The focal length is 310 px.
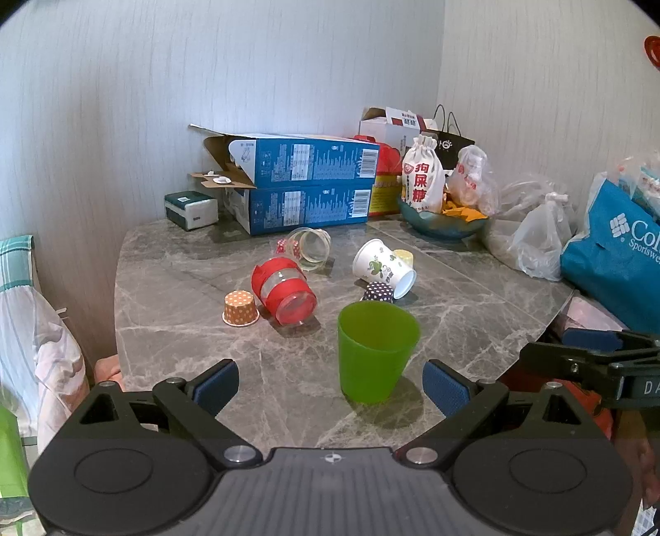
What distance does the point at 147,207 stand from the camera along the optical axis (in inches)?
27.03

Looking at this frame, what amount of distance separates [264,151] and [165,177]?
33.2 centimetres

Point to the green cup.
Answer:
(376, 349)

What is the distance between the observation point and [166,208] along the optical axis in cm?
70.1

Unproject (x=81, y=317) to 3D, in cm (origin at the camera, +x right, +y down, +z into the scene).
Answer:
(-72.8, 7.3, 68.1)

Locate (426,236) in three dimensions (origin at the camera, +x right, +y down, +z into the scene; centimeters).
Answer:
(24.1, -13.9, 73.2)

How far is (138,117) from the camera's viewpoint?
560 mm

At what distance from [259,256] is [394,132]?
2.073 ft

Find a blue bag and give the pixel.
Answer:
[615,252]

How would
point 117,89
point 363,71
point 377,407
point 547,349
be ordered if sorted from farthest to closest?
1. point 363,71
2. point 117,89
3. point 377,407
4. point 547,349

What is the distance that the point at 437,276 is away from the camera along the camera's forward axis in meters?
0.55

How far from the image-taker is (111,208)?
0.63 metres

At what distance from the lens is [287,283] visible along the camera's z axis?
367 millimetres

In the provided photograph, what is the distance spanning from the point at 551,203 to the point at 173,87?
3.343 ft

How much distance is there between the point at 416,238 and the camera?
28.02 inches

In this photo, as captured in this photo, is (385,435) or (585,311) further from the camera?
(585,311)

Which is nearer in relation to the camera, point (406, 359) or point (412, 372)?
point (406, 359)

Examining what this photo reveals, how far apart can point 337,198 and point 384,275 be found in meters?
0.32

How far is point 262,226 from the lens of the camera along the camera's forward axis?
0.64m

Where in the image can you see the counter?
(186, 297)
